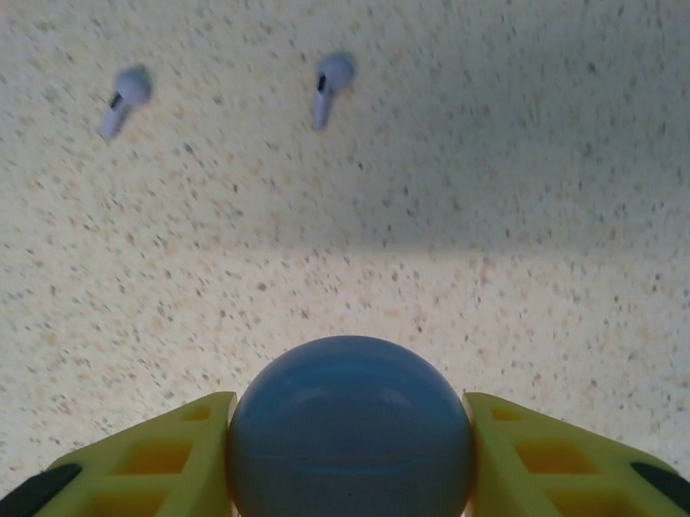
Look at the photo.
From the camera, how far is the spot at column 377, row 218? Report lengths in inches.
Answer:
7.7
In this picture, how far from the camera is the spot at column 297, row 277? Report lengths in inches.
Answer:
7.8
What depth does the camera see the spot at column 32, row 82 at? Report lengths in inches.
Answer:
8.0
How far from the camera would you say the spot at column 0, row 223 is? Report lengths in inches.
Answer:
8.1
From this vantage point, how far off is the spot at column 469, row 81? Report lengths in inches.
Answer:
7.6
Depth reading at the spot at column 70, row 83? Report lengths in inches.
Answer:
7.9
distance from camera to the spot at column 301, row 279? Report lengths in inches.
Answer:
7.8
